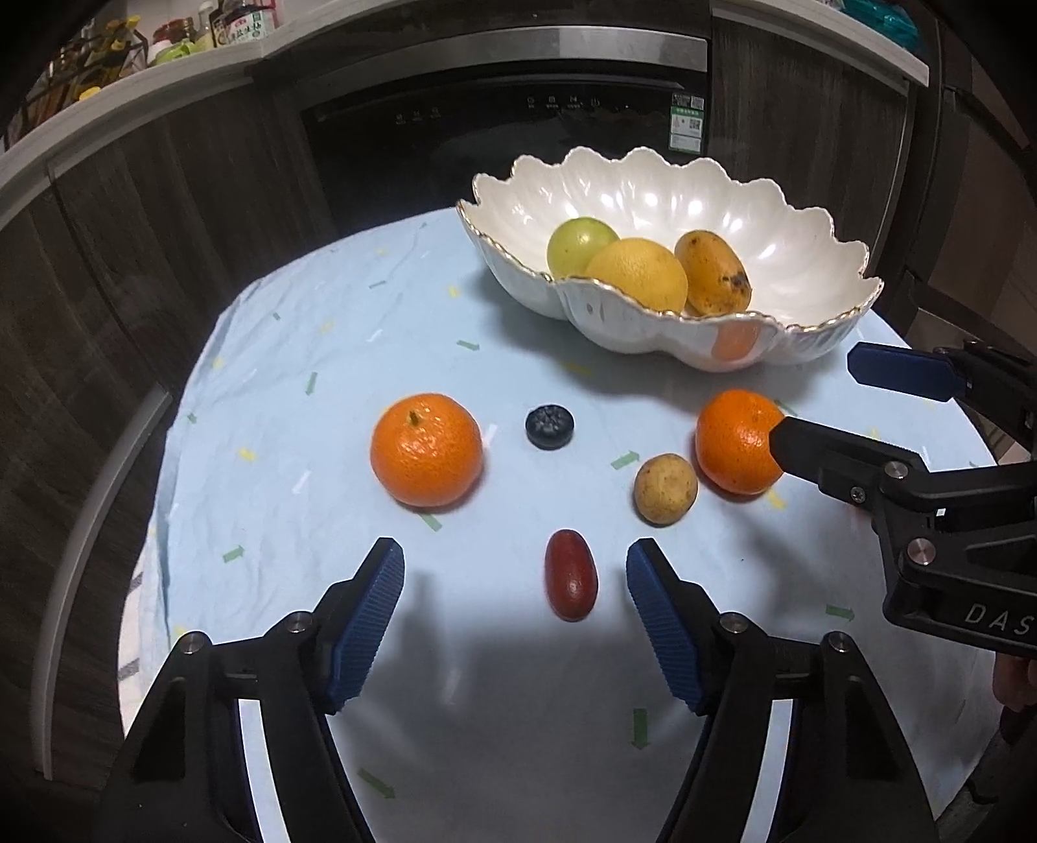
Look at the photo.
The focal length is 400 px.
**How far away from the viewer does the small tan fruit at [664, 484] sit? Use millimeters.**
141 mm

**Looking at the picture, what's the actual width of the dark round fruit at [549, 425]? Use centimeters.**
2.1 cm

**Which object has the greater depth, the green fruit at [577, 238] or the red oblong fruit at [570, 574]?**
the green fruit

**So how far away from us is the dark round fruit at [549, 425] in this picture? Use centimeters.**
17.5 cm

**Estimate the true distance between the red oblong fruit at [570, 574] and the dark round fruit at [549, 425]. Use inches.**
2.7 in

